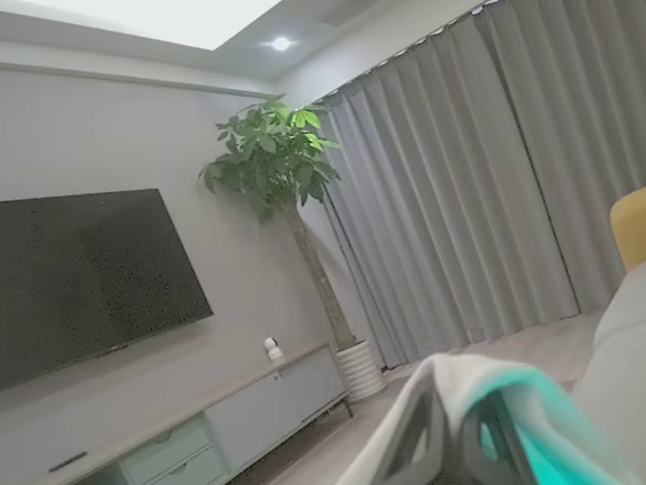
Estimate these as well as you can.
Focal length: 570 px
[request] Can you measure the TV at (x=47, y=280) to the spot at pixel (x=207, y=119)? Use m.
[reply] 1.613 metres
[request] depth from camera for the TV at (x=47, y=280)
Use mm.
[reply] 2760 millimetres
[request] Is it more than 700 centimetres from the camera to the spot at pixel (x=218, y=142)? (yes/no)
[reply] No
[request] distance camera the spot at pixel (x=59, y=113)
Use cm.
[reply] 322.2 centimetres
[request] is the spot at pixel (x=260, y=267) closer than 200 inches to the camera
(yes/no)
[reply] Yes
